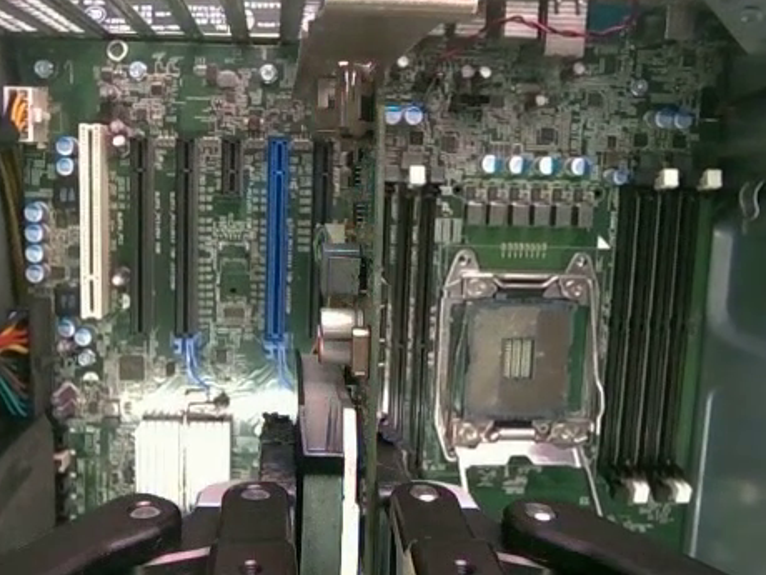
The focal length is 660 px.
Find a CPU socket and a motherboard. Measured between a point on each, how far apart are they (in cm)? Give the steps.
CPU socket: pixel (518, 389), depth ~ 31.1 cm
Motherboard: pixel (482, 207), depth ~ 30.1 cm
Difference across the image ~ 8.8 cm
Depth difference = 31.1 - 30.1 = 1.0 cm
Straight-line distance = sqrt(difference across the image**2 + depth difference**2) = sqrt(8.8**2 + 1.0**2) = 8.9 cm
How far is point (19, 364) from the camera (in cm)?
28.1
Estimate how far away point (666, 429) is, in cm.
31.2
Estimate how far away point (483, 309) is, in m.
0.307
